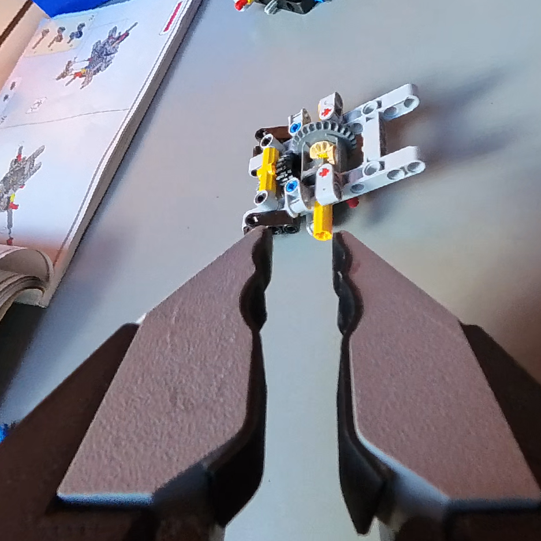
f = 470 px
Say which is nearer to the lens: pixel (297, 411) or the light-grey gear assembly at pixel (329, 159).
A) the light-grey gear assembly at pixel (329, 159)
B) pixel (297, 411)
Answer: B) pixel (297, 411)
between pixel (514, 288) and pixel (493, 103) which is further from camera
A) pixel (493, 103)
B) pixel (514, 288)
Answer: A) pixel (493, 103)
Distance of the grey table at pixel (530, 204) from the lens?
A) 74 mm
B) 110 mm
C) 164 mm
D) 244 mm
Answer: C) 164 mm
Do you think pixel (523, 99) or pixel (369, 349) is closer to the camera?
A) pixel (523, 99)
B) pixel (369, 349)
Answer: B) pixel (369, 349)
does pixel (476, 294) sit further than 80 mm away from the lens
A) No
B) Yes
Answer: B) Yes
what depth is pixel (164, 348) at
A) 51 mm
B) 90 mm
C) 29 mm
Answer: B) 90 mm
